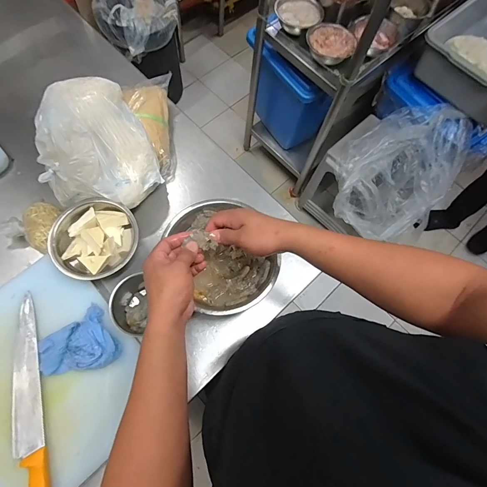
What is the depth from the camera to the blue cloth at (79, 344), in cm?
58.8
